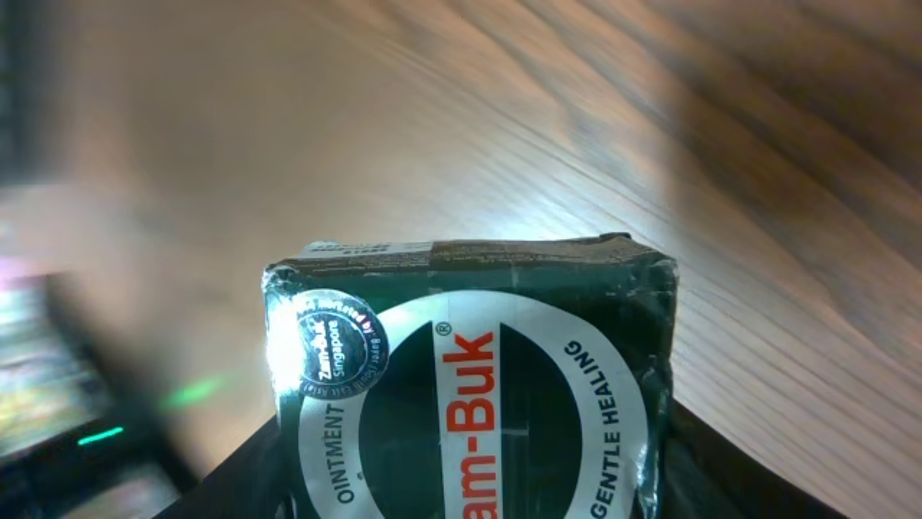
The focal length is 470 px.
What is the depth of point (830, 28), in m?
0.117
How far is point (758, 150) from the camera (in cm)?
13.1
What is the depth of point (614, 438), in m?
0.071
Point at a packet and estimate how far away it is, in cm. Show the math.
Location: (468, 353)
Edges: (272, 376), (670, 376)
Size in the image = 670 - 272 = 398 px
Physical size: about 5.9 cm
Distance from the camera = focal length * physical size / size in the image = 470 * 5.9 / 398 = 7.0 cm
